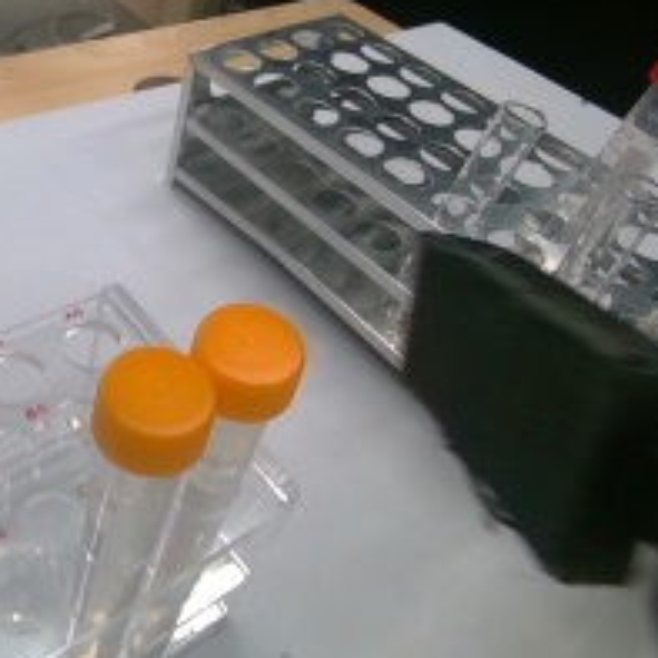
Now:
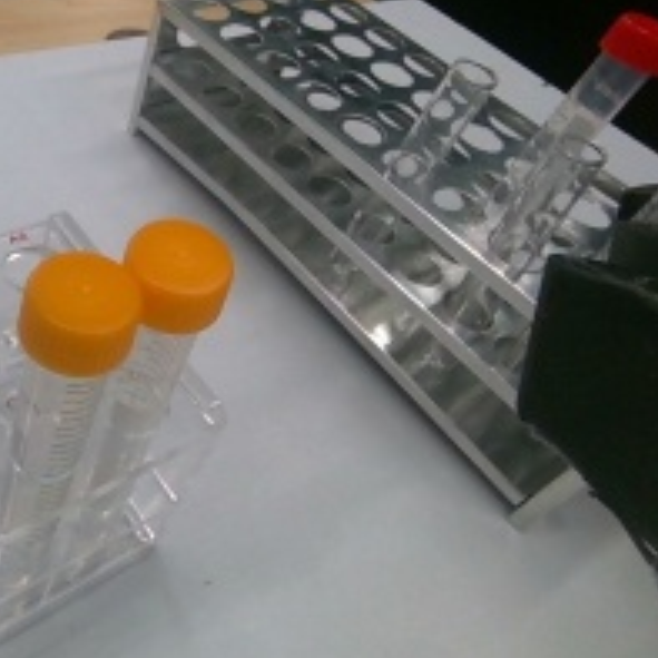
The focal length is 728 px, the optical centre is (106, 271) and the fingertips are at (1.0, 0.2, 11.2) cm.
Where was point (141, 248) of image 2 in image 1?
[209, 336]
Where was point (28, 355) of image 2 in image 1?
[100, 451]
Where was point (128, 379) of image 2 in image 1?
[201, 466]
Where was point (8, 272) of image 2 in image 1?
[65, 349]
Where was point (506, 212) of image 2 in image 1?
[567, 251]
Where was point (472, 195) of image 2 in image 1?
[528, 234]
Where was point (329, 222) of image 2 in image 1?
[378, 267]
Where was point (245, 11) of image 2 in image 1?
[275, 59]
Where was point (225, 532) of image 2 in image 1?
[299, 601]
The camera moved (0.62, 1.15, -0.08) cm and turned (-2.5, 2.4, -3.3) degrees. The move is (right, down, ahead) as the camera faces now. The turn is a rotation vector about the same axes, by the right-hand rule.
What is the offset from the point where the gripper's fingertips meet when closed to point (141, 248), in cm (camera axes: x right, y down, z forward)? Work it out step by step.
Match in image 1: (209, 336)
Lens distortion: small
Corrected for the turn = (209, 336) rotated by (2.5, -2.4, 3.3) degrees = (175, 309)
Shift in y = 309 - 248 = 61 px
Pixels from centre = 309 - 271 = 38 px
Depth = (focal length · move down - pixels from centre · move ahead) / shift = (728 · 1.15 - 38 · (-0.08)) / 61 = (837.2 - (-3.04)) / 61 = 840.24 / 61 = 13.8 cm
Right of the camera = (x - centre x) · depth / focal length = (141 - 106) · 13.8 / 728 = 0.7 cm
Down from the camera = (y - centre y) · depth / focal length = (248 - 271) · 13.8 / 728 = -0.4 cm
Offset = (right, down, depth) - fingertips = (0.7, -0.4, 13.8) - (1.0, 0.2, 11.2) = (-0.3, -0.6, 2.6) cm
Would closing now pinch that exact spot? no
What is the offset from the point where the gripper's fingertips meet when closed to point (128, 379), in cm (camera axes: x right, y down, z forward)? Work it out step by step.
Match in image 1: (201, 466)
Lens distortion: small
Corrected for the turn = (201, 466) rotated by (2.5, -2.4, 3.3) degrees = (159, 436)
Shift in y = 436 - 379 = 57 px
Pixels from centre = 436 - 271 = 165 px
Depth = (focal length · move down - pixels from centre · move ahead) / shift = (728 · 1.15 - 165 · (-0.08)) / 57 = (837.2 - (-13.2)) / 57 = 850.4 / 57 = 14.9 cm
Right of the camera = (x - centre x) · depth / focal length = (128 - 106) · 14.9 / 728 = 0.5 cm
Down from the camera = (y - centre y) · depth / focal length = (379 - 271) · 14.9 / 728 = 2.2 cm
Offset = (right, down, depth) - fingertips = (0.5, 2.2, 14.9) - (1.0, 0.2, 11.2) = (-0.5, 2.0, 3.7) cm
Would closing now pinch that exact spot? no
